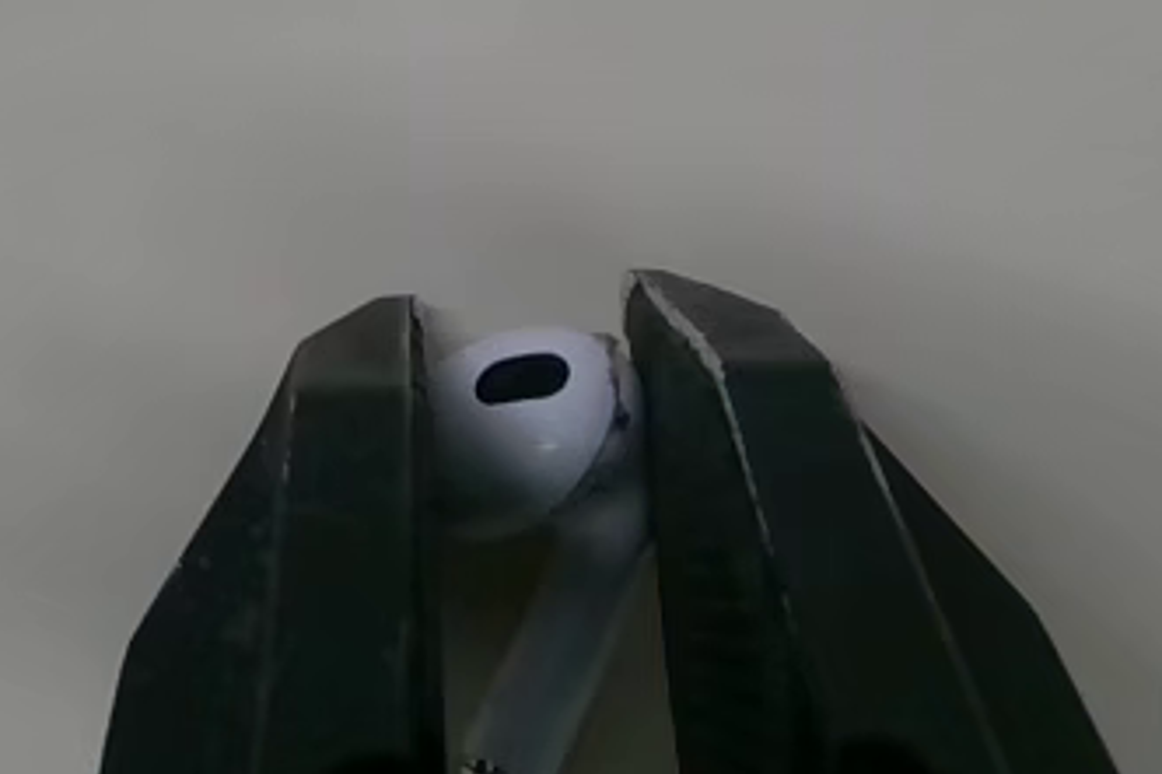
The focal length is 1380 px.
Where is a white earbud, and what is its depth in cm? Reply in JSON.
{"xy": [537, 411], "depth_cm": 8.8}
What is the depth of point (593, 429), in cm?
8.8
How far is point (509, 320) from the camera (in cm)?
10.1
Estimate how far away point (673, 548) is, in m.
0.08
